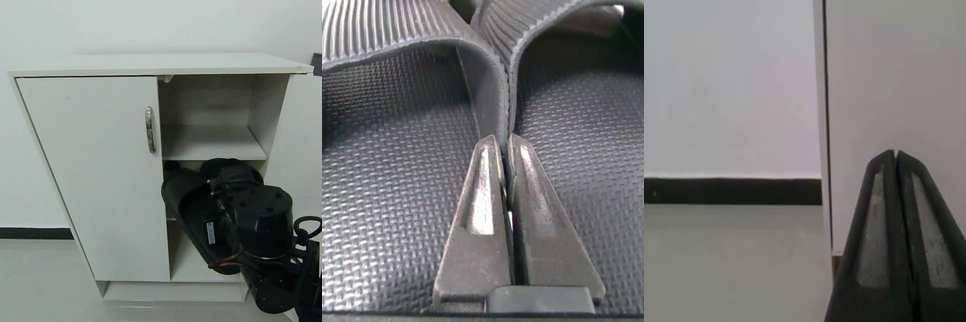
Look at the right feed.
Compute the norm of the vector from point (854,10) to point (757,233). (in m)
0.558 metres
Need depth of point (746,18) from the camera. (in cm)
67.4 centimetres
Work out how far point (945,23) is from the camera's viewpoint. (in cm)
37.8 centimetres
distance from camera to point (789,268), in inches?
30.0 inches
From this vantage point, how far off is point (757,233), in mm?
838 millimetres
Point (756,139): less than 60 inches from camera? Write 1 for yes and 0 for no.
1
